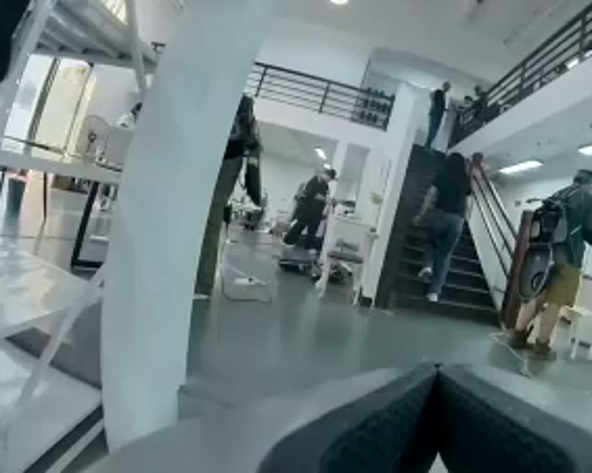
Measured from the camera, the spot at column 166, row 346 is 1131 millimeters away.
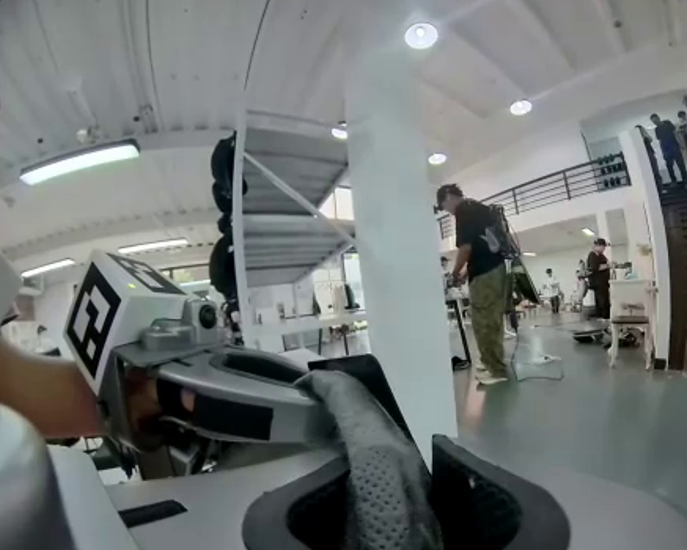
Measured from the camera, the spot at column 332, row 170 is 1375 millimeters away.
